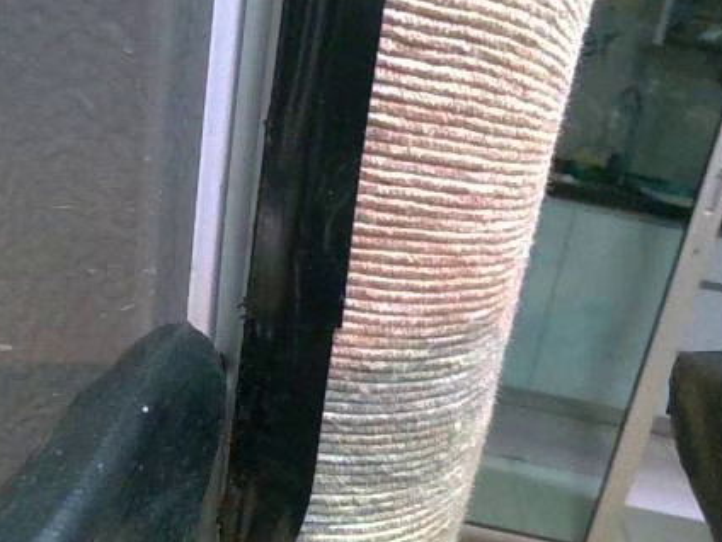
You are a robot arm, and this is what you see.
What's the z-distance of the spot at pixel 366,474 from the camera? In millimetres, please. Reply in plain English. Answer: From the look of it, the spot at pixel 366,474 is 100 mm from the camera.
distance from the spot at pixel 206,403 to the spot at pixel 114,183? In millimetres, please. Reply in plain English. Answer: The 3D distance between the spot at pixel 206,403 and the spot at pixel 114,183 comes to 30 mm.
Where in the image can you see the black edge strip? Not visible? Then just say 'absent'. Answer: 283,316
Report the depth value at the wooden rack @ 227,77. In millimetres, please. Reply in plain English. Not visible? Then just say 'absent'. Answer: absent
